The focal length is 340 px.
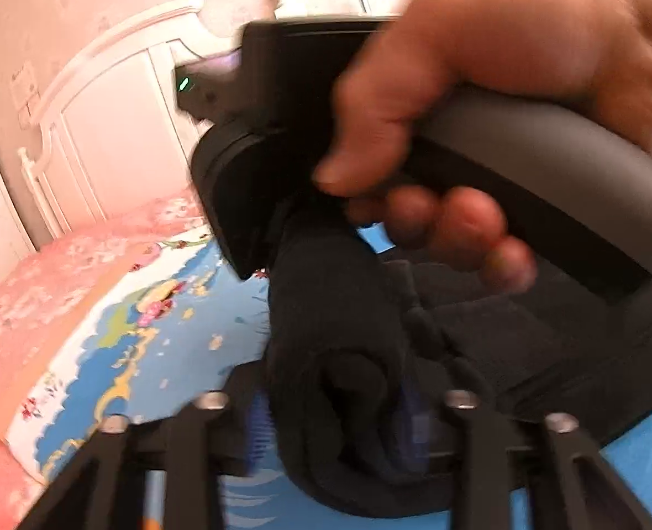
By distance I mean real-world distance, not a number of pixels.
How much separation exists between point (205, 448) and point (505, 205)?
9.3 centimetres

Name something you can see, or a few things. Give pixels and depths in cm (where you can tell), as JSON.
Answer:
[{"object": "blue cartoon bedsheet", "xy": [130, 358], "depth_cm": 38.1}, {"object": "black pants", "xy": [340, 330]}]

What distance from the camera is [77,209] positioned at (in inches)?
48.61

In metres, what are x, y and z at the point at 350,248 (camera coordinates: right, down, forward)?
(0.008, -0.005, 0.113)

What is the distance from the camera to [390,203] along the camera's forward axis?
10.3 centimetres

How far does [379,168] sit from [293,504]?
20.2cm

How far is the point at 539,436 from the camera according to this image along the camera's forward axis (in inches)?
2.58

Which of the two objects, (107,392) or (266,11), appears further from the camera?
(266,11)

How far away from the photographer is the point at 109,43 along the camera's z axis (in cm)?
83.3

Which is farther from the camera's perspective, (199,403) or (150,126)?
(150,126)

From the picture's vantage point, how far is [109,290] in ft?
1.929

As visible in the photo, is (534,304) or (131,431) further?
(534,304)

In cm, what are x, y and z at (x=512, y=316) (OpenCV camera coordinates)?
(14.5, 4.2, 23.7)

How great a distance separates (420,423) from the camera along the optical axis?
7.4 cm

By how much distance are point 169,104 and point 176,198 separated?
32.5cm

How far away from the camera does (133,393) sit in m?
0.320

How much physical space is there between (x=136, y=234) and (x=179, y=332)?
657 millimetres

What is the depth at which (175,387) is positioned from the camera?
30.8 centimetres
